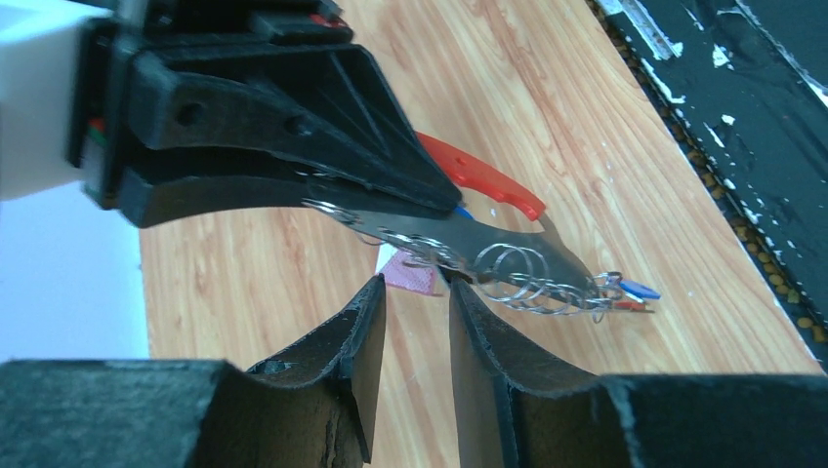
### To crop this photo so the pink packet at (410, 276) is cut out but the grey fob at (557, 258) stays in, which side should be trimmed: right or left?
left

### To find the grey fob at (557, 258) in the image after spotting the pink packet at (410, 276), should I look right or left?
right

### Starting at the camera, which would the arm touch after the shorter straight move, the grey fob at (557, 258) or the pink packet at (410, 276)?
the grey fob

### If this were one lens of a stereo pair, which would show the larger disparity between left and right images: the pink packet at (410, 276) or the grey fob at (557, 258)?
the grey fob

